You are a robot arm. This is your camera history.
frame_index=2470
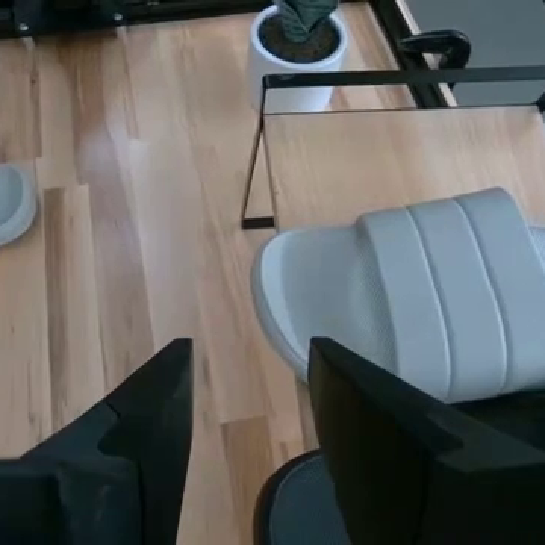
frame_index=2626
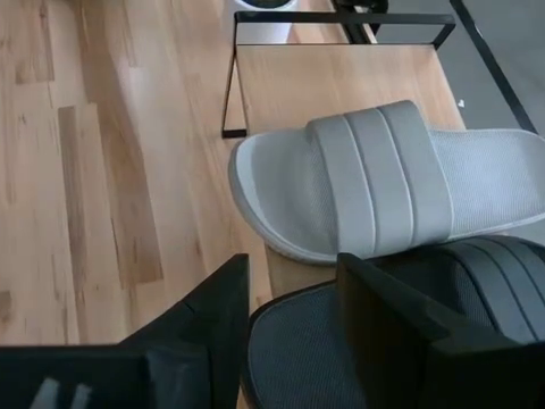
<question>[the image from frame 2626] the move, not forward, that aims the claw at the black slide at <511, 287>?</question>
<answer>Right by 14.1 centimetres, down by 6.9 centimetres.</answer>
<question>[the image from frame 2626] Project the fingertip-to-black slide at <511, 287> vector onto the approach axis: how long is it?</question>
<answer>Roughly 9.6 centimetres.</answer>
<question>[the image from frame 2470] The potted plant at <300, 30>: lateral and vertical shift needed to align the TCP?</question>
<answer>Right by 7.4 centimetres, up by 10.9 centimetres.</answer>
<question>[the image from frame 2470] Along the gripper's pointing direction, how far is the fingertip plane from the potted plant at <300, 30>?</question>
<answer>Roughly 42.1 centimetres.</answer>
